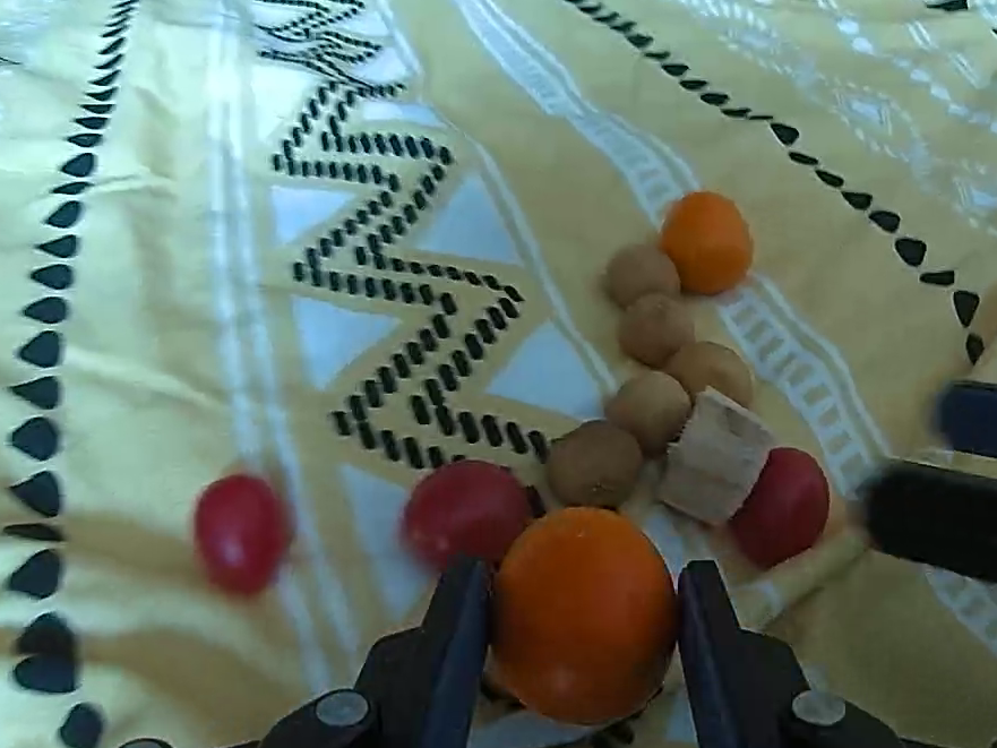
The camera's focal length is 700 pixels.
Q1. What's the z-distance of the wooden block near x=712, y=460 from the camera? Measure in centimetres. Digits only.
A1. 17.2

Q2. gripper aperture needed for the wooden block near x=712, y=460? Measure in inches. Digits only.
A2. 0.9

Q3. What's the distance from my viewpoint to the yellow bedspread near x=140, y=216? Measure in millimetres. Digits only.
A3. 222

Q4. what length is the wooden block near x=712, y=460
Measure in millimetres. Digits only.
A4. 33

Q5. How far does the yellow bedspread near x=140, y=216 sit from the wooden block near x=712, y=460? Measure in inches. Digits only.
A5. 8.9

